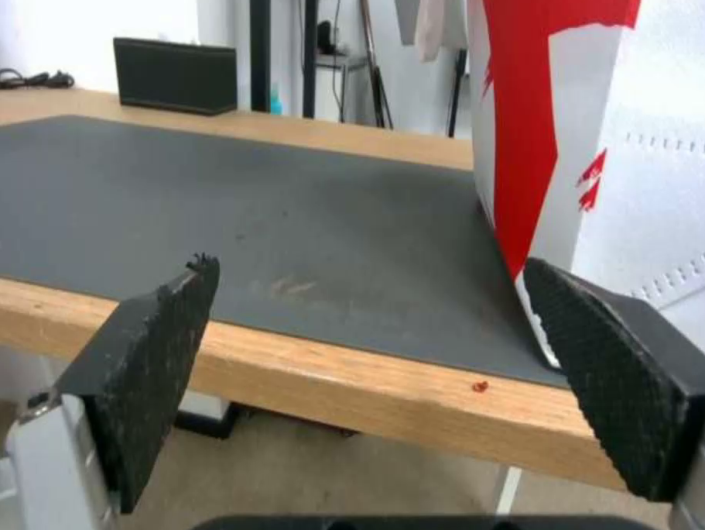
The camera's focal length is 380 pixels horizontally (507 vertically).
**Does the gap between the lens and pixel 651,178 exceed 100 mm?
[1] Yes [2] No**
1

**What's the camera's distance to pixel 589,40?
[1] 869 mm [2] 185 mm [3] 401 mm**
2

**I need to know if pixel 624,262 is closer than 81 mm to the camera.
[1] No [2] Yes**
1

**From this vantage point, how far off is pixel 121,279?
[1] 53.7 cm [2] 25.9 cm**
2

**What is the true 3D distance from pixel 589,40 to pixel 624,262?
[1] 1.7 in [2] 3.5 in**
2

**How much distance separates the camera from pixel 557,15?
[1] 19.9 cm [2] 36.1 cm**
1

